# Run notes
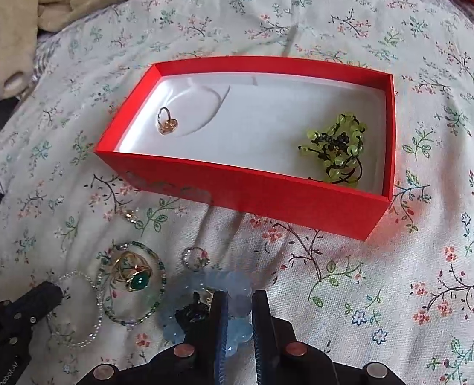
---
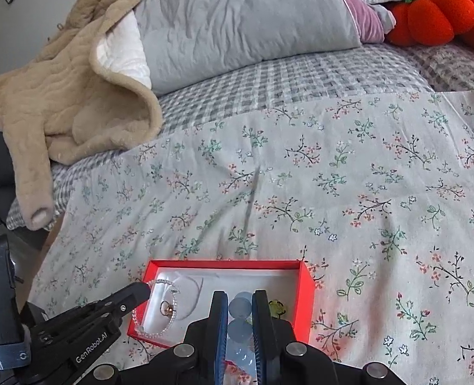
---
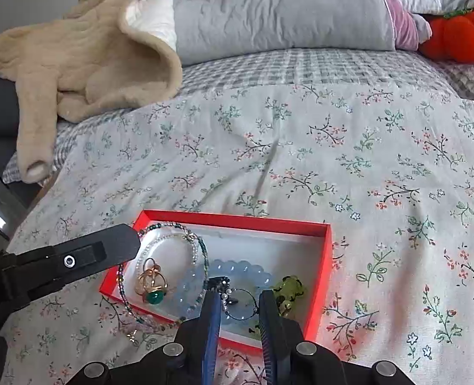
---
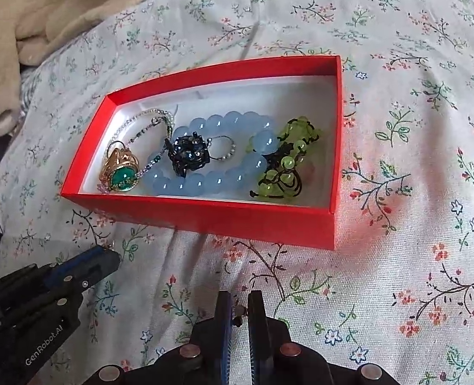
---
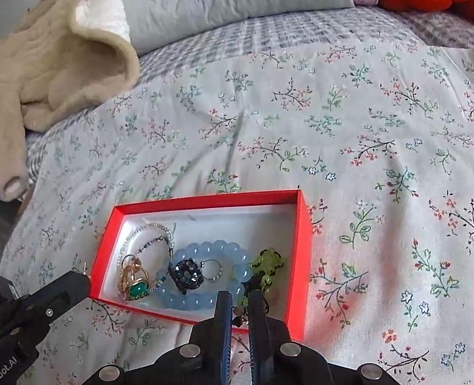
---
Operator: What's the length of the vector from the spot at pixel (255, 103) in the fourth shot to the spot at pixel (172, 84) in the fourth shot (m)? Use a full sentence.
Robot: The spot at pixel (255, 103) in the fourth shot and the spot at pixel (172, 84) in the fourth shot sit about 0.066 meters from each other.
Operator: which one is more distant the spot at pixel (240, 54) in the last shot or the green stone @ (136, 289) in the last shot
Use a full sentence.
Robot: Between the spot at pixel (240, 54) in the last shot and the green stone @ (136, 289) in the last shot, the object deeper in the scene is the spot at pixel (240, 54) in the last shot.
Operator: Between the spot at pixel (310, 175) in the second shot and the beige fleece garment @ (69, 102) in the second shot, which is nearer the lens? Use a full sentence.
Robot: Looking at the beige fleece garment @ (69, 102) in the second shot and the spot at pixel (310, 175) in the second shot, what sits nearer the lens is the spot at pixel (310, 175) in the second shot.
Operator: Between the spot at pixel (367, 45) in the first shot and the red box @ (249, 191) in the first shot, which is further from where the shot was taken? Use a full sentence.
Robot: Of the red box @ (249, 191) in the first shot and the spot at pixel (367, 45) in the first shot, the one sitting further away is the spot at pixel (367, 45) in the first shot.
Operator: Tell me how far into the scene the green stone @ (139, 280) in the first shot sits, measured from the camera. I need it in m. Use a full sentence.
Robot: The green stone @ (139, 280) in the first shot lies at roughly 0.158 meters from the camera.
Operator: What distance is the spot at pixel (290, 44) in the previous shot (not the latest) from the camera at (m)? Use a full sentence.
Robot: From the lens, the spot at pixel (290, 44) in the previous shot (not the latest) is about 0.234 meters away.
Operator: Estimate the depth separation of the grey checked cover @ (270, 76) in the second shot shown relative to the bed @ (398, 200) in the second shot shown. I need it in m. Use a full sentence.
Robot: The grey checked cover @ (270, 76) in the second shot shown is farther from the camera than the bed @ (398, 200) in the second shot shown by 0.305 meters.
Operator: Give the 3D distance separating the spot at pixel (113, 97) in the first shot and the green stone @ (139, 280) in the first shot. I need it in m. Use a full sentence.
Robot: distance from the spot at pixel (113, 97) in the first shot to the green stone @ (139, 280) in the first shot is roughly 0.227 meters
